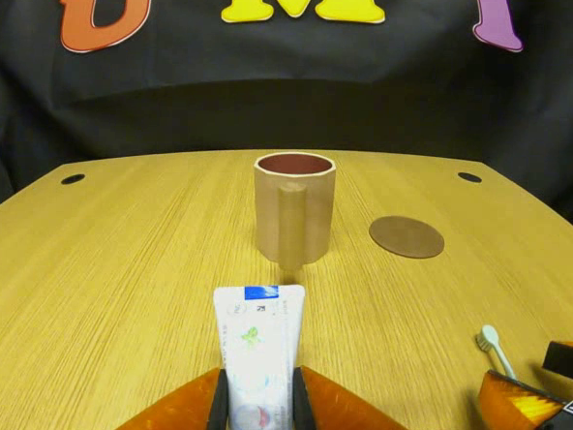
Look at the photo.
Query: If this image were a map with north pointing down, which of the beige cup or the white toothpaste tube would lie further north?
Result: the white toothpaste tube
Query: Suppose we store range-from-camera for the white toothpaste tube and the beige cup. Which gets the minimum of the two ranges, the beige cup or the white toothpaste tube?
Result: the white toothpaste tube
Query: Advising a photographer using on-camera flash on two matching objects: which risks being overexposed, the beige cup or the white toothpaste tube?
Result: the white toothpaste tube
